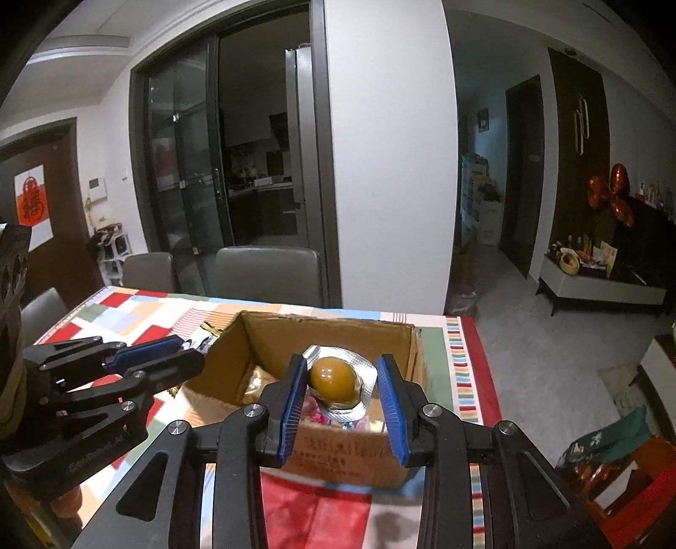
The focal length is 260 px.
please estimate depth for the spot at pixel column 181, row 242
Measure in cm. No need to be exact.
about 168cm
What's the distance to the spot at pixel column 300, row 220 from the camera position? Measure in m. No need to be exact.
about 1.60m
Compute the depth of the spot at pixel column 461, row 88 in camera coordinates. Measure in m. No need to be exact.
about 2.71m
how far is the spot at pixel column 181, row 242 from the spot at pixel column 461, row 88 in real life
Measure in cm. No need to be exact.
about 416cm
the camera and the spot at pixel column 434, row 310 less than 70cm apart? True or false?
false
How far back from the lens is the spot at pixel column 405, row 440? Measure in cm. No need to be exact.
about 7cm
